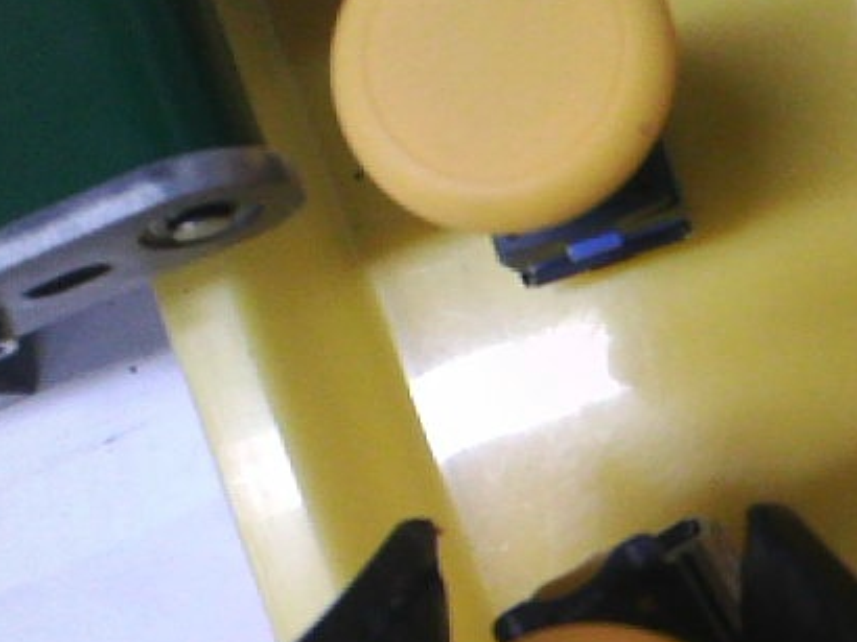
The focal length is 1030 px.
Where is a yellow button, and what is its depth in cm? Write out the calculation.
Location: (504, 36)
Opposite edges: (333, 61), (676, 61)
Size in the image = 676 - 333 = 343 px
Real size ≈ 3.8 cm
Depth = focal length × real size / size in the image = 1030 × 3.8 / 343 = 11.4 cm
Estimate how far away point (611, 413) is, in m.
0.18
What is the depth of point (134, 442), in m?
0.20
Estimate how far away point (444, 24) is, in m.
0.11
